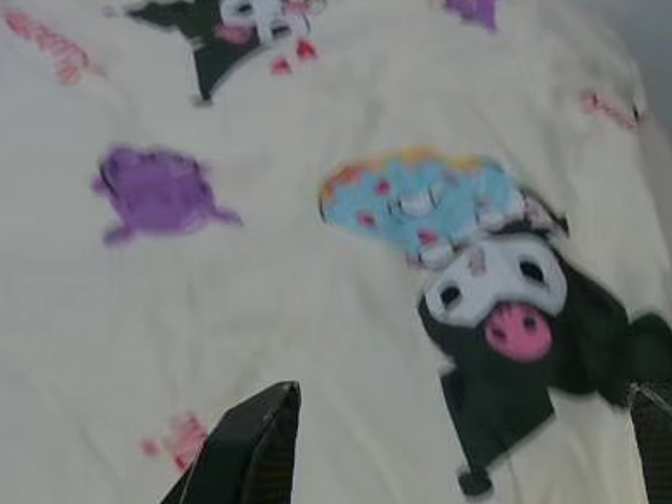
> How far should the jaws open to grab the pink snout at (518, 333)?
Around 4.1 cm
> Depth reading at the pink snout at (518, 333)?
Around 43.0 cm
